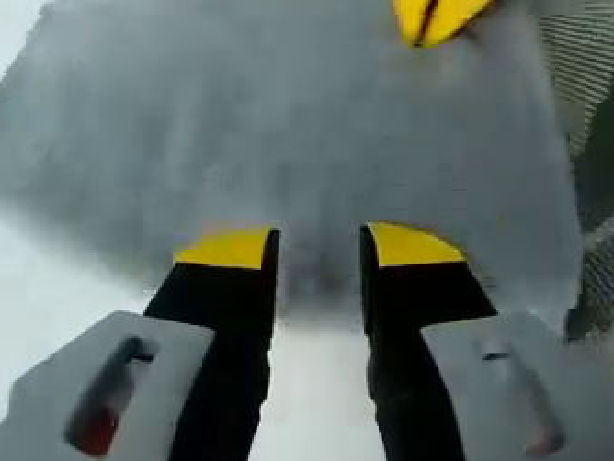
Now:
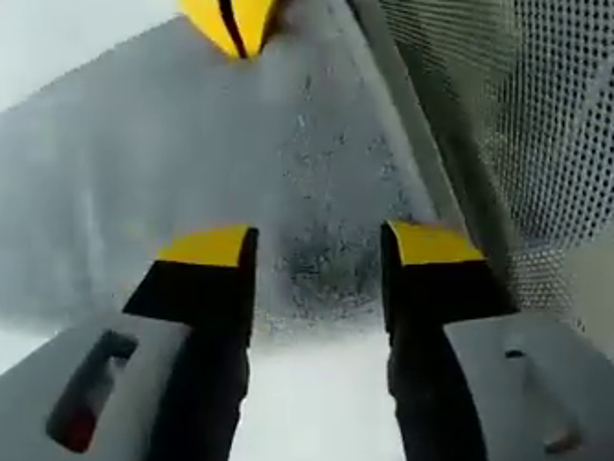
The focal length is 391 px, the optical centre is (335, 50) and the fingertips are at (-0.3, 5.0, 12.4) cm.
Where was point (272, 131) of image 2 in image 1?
[426, 129]
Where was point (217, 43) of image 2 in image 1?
[403, 21]
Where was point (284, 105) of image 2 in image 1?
[447, 108]
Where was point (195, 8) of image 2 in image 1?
out of view
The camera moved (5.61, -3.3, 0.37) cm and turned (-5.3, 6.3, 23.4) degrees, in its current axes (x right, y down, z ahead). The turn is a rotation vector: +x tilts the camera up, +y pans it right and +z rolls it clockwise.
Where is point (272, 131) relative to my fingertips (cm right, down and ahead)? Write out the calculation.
Same point in image 1: (426, 129)
Lens distortion: small
Corrected for the turn = (426, 129) rotated by (5.3, -6.3, -23.4) degrees = (398, 59)
Shift in x = 398 - 272 = 126 px
Pixels from centre = 398 - 335 = 63 px
Depth = (focal length × move right - pixels from centre × move ahead) / shift = (391 × 5.61 - 63 × 0.37) / 126 = (2193.51 - 23.31) / 126 = 2170.2 / 126 = 17.2 cm
Right of the camera = (x - centre x) × depth / focal length = (272 - 335) × 17.2 / 391 = -2.8 cm
Down from the camera = (y - centre y) × depth / focal length = (131 - 50) × 17.2 / 391 = 3.6 cm
From the fingertips = (right, down, depth) - fingertips = (-2.8, 3.6, 17.2) - (-0.3, 5.0, 12.4) = (-2.5, -1.4, 4.8) cm
Between the fingers? no
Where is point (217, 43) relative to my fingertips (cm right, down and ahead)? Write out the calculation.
Same point in image 1: (403, 21)
Lens distortion: small
Corrected for the turn = (403, 21) rotated by (5.3, -6.3, -23.4) degrees = (337, -30)
Shift in x = 337 - 217 = 120 px
Pixels from centre = 337 - 335 = 2 px
Depth = (focal length × move right - pixels from centre × move ahead) / shift = (391 × 5.61 - 2 × 0.37) / 120 = (2193.51 - 0.74) / 120 = 2192.77 / 120 = 18.3 cm
Right of the camera ≈ -5.7 cm
Down from the camera ≈ -0.4 cm
From the fingertips = (right, down, depth) - fingertips = (-5.7, -0.4, 18.3) - (-0.3, 5.0, 12.4) = (-5.4, -5.4, 5.9) cm
Between the fingers? no
